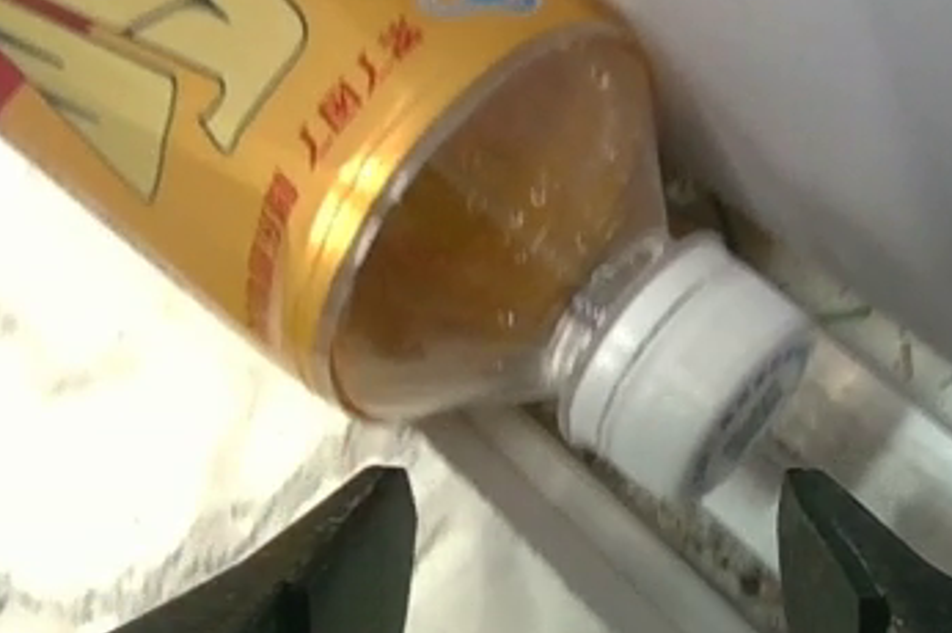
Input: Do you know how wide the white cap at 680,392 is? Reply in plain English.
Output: Around 1.1 inches across.
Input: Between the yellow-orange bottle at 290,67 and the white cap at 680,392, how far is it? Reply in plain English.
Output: roughly 2.3 inches
